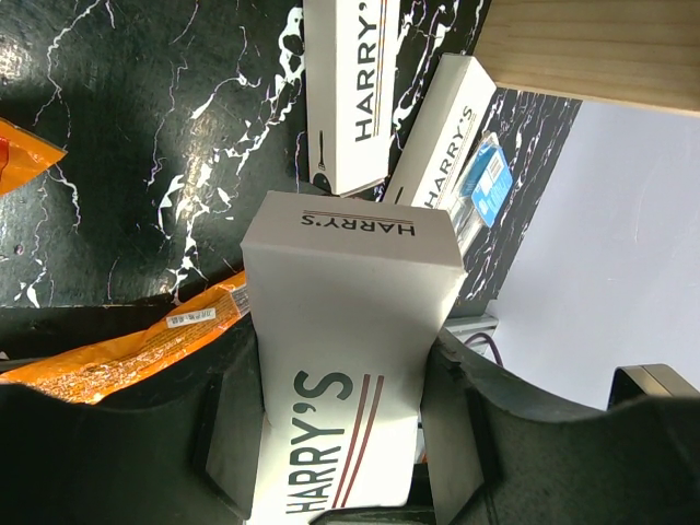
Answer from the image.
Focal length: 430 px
Input: In the picture, is the orange packet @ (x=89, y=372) further left or further right than the box @ (x=351, y=35)?
A. left
B. right
Output: A
Input: Relative to the orange packet, is the box @ (x=351, y=35) up or down in the image?
A. up
B. down
Output: A
